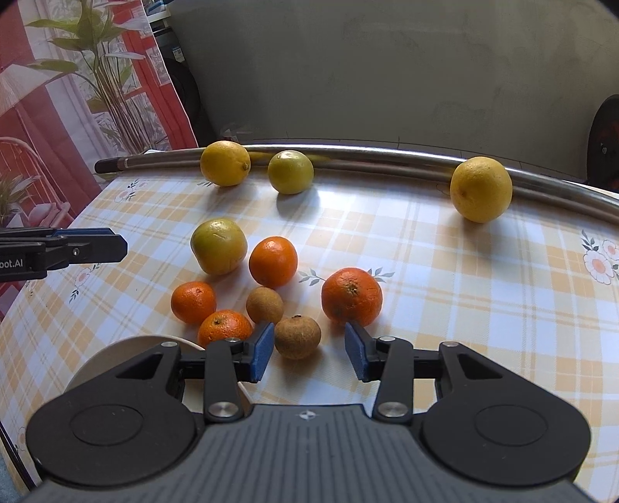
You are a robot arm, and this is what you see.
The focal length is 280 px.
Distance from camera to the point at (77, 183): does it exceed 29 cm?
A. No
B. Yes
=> B. Yes
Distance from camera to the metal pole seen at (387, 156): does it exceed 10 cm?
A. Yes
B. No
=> A. Yes
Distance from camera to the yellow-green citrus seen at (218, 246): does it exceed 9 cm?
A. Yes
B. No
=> A. Yes
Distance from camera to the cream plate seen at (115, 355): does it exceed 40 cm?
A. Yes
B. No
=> B. No
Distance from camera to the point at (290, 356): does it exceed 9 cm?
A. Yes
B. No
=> A. Yes
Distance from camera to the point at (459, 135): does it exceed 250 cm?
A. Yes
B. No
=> B. No
